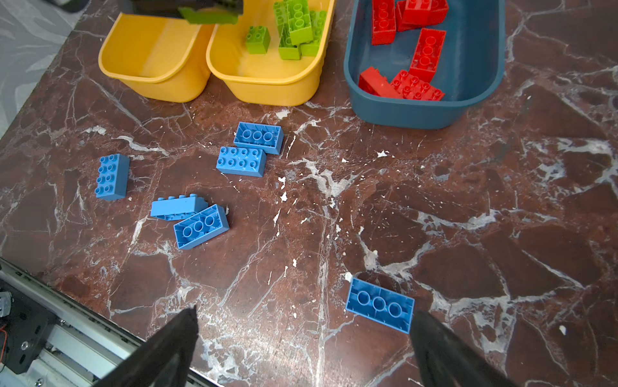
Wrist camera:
Operator: Horizontally, relative to the studs-up brick at (x=112, y=178), is the lime green lego at (x=258, y=35) left or right in the picture?
A: left B: right
Robot: B
Operator: The blue lego at (x=378, y=304) stays where it is. Does the studs-up brick at (x=112, y=178) need to be moved left or right to reach it?
A: right B: left
Robot: A
Operator: If the robot picked up the studs-up brick at (x=112, y=178), which way would it have to carry it in the image to reach the blue lego at (x=378, y=304), down or up?
A: down B: up
Robot: A
Operator: Is the blue lego at (x=378, y=304) at a smaller or larger distance from the camera than the lime green lego at (x=258, y=35)? Choose closer or farther.
A: closer B: farther
Robot: A
Operator: For the gripper to move toward the lime green lego at (x=258, y=35), is the correct image-space direction up or down?
A: down B: up
Robot: B
Operator: Is 20 inches of forward travel enough to carry the fingertips beyond the point where they line up with the studs-up brick at (x=112, y=178)?
A: Yes B: No
Robot: A
